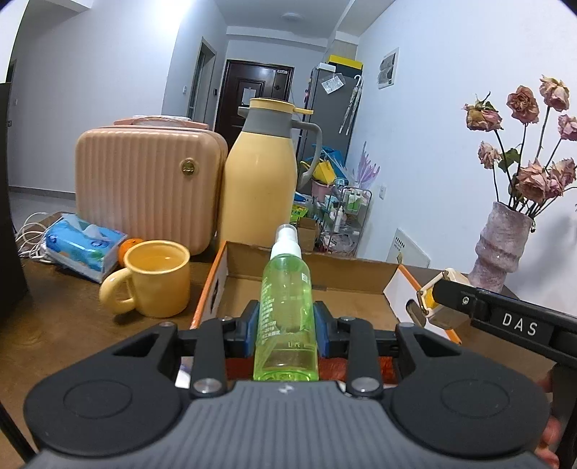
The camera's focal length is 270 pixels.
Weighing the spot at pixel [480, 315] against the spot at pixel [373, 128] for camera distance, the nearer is the spot at pixel [480, 315].
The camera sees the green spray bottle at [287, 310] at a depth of 12.8 centimetres.
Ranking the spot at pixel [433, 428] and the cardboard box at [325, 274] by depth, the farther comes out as the cardboard box at [325, 274].
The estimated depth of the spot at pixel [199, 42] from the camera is 251.8 centimetres.
